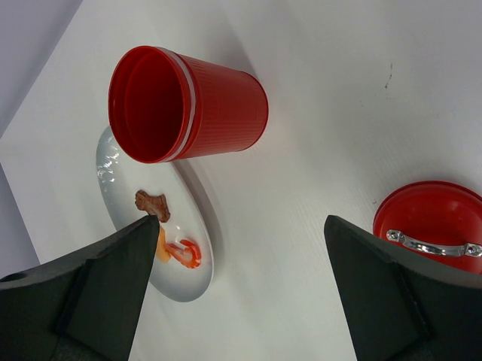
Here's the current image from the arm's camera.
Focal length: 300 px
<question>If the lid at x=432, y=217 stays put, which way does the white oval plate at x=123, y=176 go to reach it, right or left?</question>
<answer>right</answer>
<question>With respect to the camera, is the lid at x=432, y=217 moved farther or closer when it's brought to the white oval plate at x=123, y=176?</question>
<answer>farther</answer>
